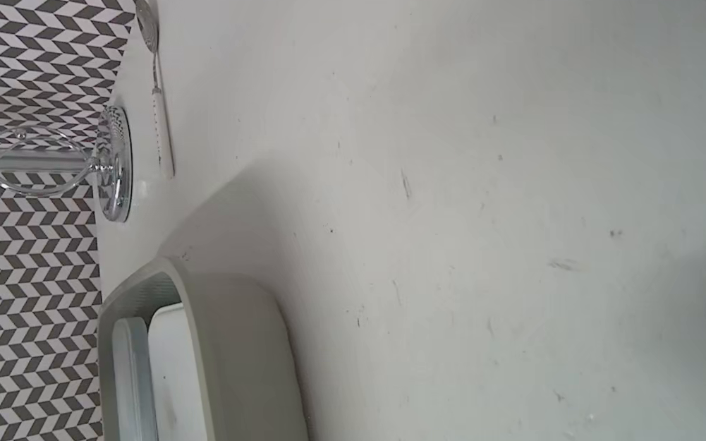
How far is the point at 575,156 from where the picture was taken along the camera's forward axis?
143mm

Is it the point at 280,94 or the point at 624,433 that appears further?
the point at 280,94

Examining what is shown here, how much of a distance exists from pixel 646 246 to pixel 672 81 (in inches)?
1.41

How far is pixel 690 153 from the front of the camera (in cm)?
12.5

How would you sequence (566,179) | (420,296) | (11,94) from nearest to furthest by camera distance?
1. (566,179)
2. (420,296)
3. (11,94)

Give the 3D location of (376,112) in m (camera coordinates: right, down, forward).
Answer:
(0.007, -0.040, 0.199)

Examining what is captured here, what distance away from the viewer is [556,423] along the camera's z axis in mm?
146

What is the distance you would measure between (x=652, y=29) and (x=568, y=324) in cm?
7.1

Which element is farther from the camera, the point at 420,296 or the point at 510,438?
the point at 420,296

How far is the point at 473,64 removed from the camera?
16.6cm

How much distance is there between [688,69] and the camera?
0.125 meters

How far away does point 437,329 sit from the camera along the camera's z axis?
0.178 metres

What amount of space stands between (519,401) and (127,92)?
18.80 inches

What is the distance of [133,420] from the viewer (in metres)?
0.369

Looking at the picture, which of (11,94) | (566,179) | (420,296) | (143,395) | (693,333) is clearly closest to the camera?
(693,333)

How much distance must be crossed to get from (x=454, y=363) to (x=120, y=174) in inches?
18.54

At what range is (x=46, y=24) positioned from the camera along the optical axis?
49.9cm

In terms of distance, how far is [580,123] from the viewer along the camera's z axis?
142 millimetres

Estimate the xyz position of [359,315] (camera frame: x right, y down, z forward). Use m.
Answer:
(0.001, 0.038, 0.207)

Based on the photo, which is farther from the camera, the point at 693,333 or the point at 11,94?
the point at 11,94

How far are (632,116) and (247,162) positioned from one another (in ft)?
0.638

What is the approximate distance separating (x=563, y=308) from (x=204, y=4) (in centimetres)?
29.3

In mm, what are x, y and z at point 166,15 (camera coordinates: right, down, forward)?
(-158, -162, 381)
